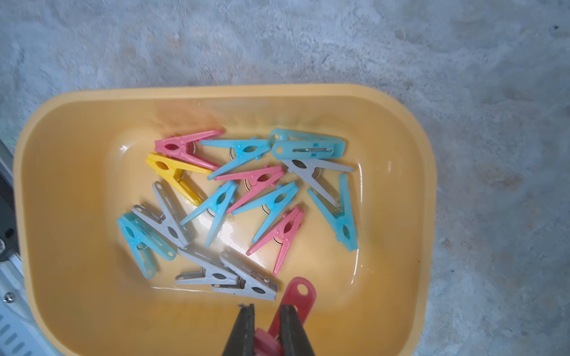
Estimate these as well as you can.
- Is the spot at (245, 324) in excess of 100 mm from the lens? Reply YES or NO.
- NO
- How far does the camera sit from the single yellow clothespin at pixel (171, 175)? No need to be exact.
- Roughly 18 cm.
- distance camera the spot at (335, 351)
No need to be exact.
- Estimated at 16 cm.
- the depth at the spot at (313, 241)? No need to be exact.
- Close to 19 cm.
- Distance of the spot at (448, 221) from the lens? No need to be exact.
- 19 cm from the camera.
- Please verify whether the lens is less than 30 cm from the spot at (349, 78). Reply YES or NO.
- YES
